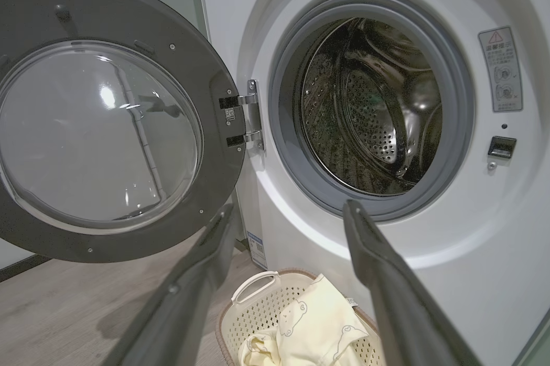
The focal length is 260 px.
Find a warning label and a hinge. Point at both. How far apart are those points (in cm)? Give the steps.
Warning label: at (499, 67), depth ~ 24.4 cm
Hinge: at (250, 117), depth ~ 51.9 cm
Difference across the image ~ 28.6 cm
Depth difference = 51.9 - 24.4 = 27.5 cm
Total distance = sqrt(difference across the image**2 + depth difference**2) = sqrt(28.6**2 + 27.5**2) = 39.7 cm
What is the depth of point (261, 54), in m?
0.454
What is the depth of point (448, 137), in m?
0.299
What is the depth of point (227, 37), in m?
0.467
